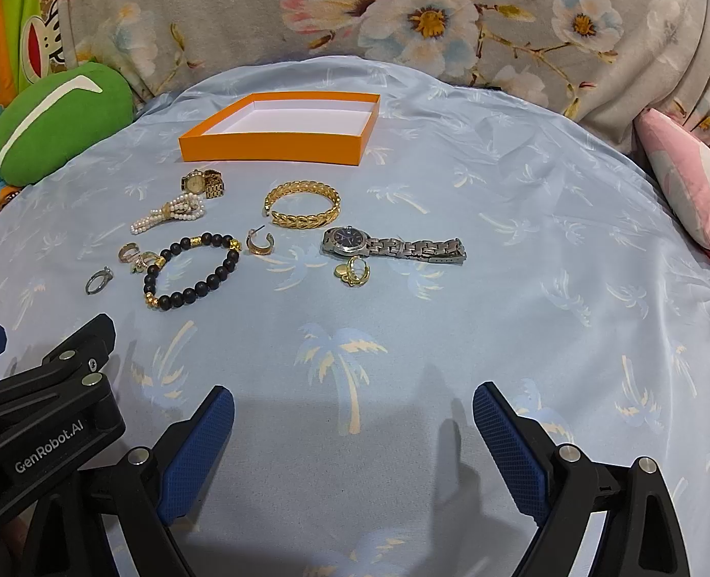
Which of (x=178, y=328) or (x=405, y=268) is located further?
(x=405, y=268)

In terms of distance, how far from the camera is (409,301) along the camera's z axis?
0.173 metres

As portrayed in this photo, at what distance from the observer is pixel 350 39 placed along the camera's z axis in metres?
0.451

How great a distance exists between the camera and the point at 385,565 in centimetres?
8.2

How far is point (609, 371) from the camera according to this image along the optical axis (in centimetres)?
14.1

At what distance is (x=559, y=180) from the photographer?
32.1cm

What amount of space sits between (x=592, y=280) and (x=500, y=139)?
270 mm

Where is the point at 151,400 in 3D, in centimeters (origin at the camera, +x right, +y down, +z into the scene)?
(-9.7, 5.2, 12.1)

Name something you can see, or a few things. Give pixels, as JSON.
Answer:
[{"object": "pink pillow", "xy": [699, 191]}]

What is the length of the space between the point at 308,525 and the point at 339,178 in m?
0.261

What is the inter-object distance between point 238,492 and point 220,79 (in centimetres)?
63.4

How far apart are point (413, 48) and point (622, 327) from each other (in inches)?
21.95

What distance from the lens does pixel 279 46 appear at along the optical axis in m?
0.460

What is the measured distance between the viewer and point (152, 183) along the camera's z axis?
0.274 m

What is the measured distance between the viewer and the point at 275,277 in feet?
0.597

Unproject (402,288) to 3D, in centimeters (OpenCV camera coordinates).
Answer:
(2.7, 0.0, 18.0)

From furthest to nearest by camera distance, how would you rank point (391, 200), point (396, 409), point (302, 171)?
point (302, 171)
point (391, 200)
point (396, 409)

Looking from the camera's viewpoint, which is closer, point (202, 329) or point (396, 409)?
point (396, 409)
